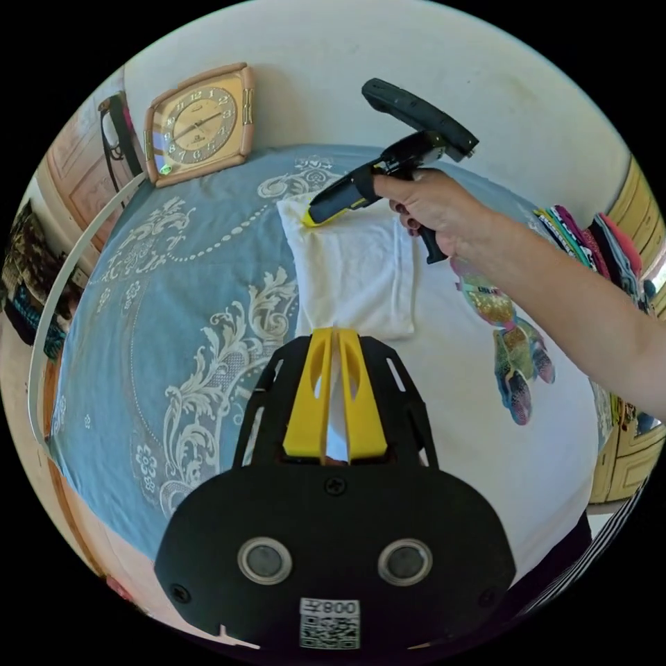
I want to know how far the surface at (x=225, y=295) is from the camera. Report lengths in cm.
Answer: Around 22.6 cm.
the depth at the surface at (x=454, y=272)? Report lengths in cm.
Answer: Close to 25.8 cm.
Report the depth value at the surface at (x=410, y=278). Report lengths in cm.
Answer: About 24.5 cm.
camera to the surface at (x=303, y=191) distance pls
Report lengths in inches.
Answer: Roughly 12.8 in from the viewpoint.
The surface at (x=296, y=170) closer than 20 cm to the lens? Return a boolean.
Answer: false
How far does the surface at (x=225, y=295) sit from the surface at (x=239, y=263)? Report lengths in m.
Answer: It's about 0.056 m.
